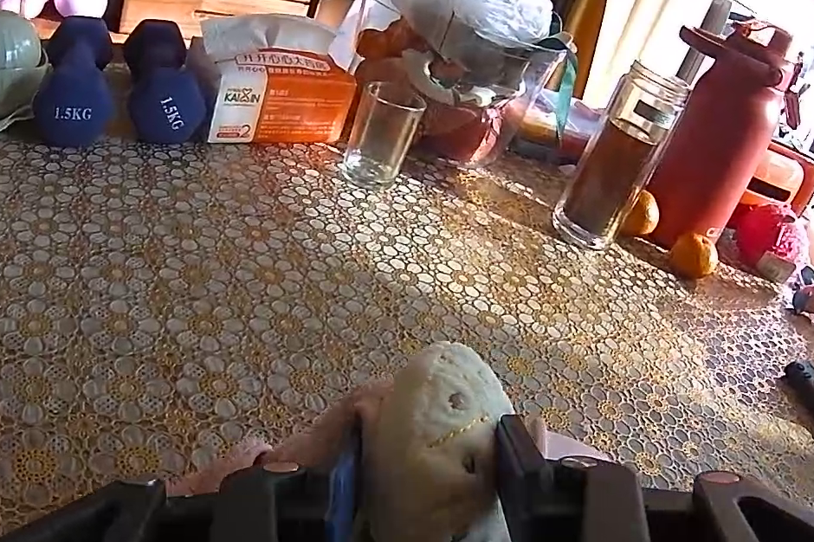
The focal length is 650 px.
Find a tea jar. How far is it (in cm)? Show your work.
Pixel: (613, 162)
Opposite edges: (588, 143), (650, 174)
Span in the image = √((650 − 588)² + (174 − 143)²) = 69 px
Real span ≈ 6.3 cm
Distance from the camera = focal length × real span ÷ span in the image = 650 × 6.3 ÷ 69 = 59.3 cm
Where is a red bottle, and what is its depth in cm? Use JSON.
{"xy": [721, 136], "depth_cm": 60.3}
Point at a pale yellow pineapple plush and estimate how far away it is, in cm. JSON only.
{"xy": [439, 483], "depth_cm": 12.4}
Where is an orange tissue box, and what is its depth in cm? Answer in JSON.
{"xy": [280, 85], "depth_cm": 50.6}
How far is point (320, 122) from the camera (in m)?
0.55
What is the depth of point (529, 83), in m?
0.63
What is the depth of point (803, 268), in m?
0.71
